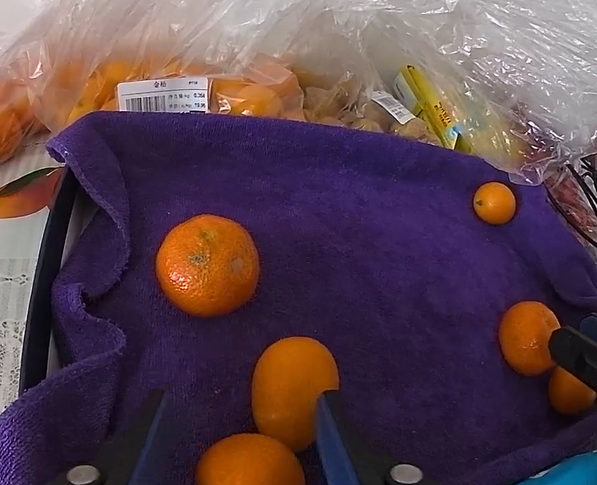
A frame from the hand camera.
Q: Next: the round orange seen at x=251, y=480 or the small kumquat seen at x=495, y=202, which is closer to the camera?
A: The round orange
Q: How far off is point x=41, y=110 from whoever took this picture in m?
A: About 0.19 m
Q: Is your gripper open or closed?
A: It is open.
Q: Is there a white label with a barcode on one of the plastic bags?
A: Yes, a white barcode label is on a bag at the back.
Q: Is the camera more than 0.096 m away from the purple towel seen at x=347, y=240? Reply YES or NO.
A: YES
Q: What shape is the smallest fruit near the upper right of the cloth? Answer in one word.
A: Round
